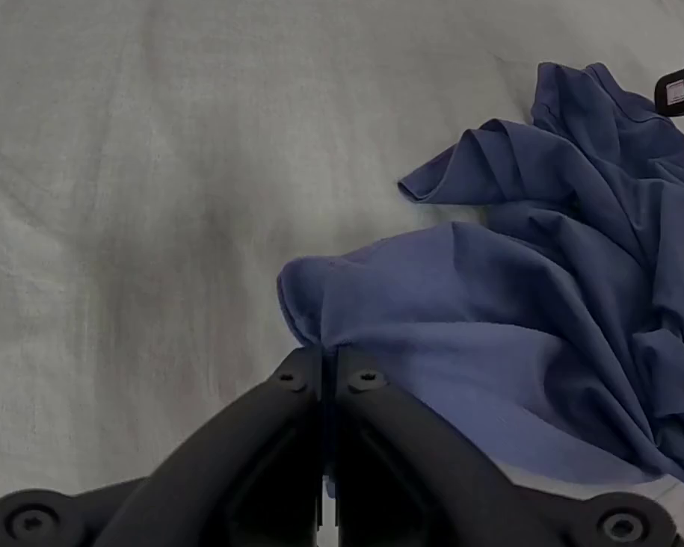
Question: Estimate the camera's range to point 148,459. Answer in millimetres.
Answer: 164 millimetres

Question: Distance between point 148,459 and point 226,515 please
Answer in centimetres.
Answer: 13 centimetres

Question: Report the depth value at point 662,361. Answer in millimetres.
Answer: 182 millimetres

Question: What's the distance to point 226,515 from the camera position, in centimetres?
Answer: 6 centimetres

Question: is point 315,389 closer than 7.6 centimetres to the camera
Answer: no

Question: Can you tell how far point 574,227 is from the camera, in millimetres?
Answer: 209 millimetres

